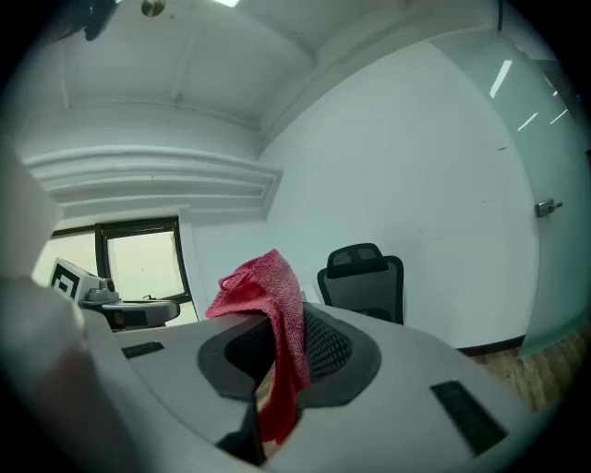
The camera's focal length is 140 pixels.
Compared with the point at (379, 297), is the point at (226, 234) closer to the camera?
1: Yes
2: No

2

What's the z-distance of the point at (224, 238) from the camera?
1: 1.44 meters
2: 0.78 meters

1

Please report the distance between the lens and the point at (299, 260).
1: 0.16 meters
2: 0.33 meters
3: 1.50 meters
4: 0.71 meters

3

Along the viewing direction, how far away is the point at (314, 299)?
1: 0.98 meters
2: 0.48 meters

1

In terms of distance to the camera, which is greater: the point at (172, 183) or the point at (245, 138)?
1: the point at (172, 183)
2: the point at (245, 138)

2

